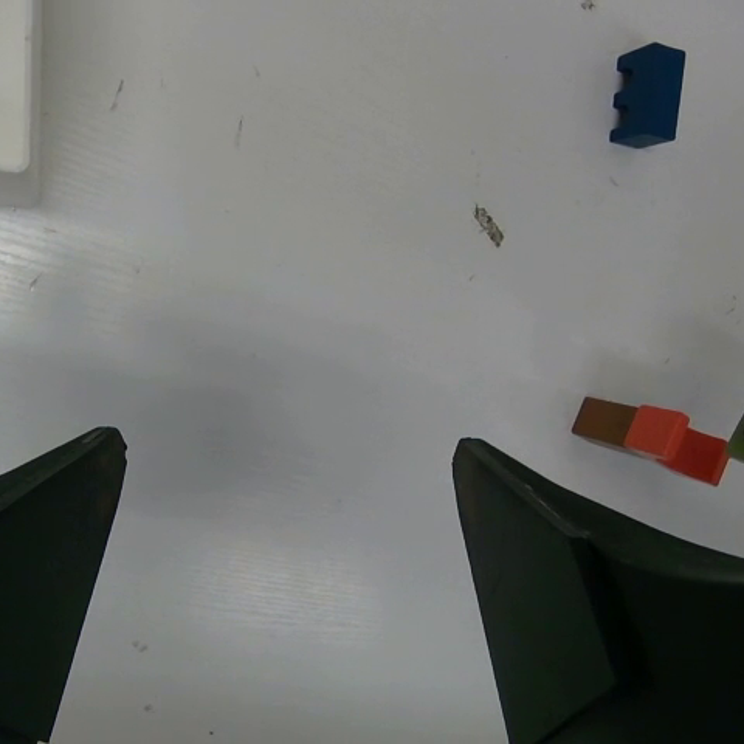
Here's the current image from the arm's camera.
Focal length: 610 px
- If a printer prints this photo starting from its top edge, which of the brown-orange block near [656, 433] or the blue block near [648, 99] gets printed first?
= the blue block
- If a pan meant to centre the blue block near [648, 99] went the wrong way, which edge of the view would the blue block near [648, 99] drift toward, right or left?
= right
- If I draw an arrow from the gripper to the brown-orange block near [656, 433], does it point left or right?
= right
